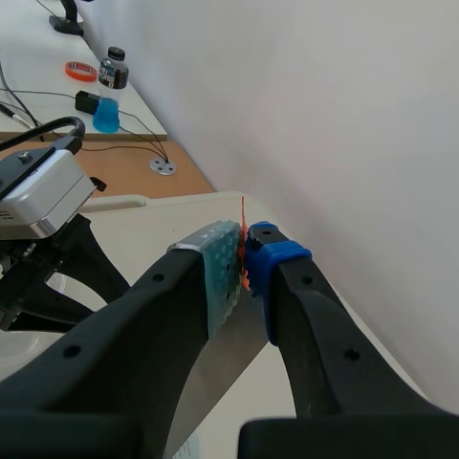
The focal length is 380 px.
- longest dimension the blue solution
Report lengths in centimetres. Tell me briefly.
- Looks like 9.4 centimeters.
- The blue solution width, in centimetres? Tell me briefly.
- It measures about 6.2 centimeters.
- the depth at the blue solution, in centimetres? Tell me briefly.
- 101.7 centimeters, roughly.
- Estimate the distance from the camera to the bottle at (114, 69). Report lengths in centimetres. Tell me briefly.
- The depth is 91.4 centimeters.
